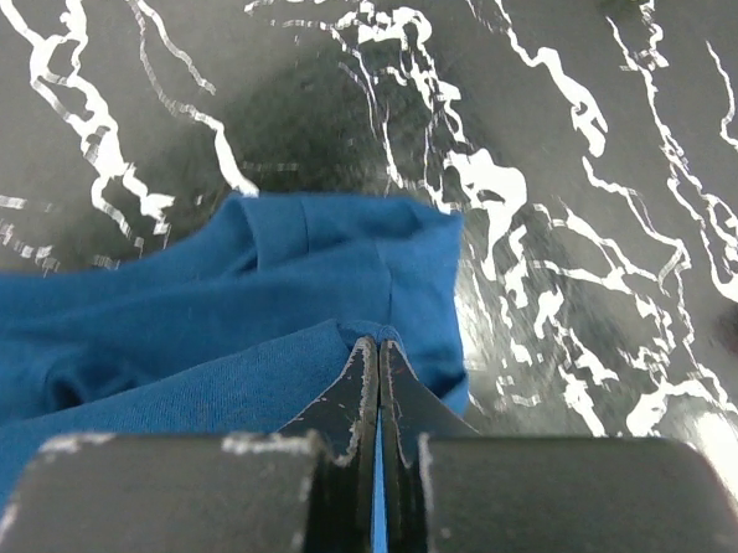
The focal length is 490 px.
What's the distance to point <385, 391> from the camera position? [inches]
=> The camera is separated from point <385, 391> by 4.0 inches.
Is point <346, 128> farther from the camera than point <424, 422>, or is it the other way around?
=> Depth comparison of point <346, 128> and point <424, 422>: the farther is point <346, 128>.
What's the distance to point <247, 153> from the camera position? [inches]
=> Looking through the camera, point <247, 153> is about 8.3 inches away.
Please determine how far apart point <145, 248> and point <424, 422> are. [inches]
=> As the crow flies, point <145, 248> to point <424, 422> is 6.8 inches.
